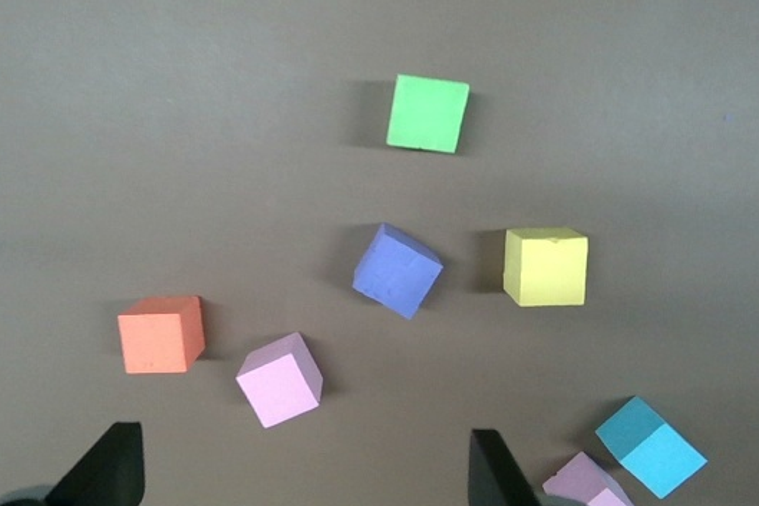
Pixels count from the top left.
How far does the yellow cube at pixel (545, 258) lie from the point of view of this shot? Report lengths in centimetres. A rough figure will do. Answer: It's roughly 50 centimetres from the lens.
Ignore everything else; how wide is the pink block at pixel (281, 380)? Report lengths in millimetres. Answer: Close to 73 millimetres.
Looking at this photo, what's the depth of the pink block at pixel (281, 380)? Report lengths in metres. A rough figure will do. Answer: Roughly 0.53 metres.
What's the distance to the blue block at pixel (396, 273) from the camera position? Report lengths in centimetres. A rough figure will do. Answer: That's 51 centimetres.
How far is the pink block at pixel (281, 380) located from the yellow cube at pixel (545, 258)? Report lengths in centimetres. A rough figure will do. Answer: The distance is about 27 centimetres.
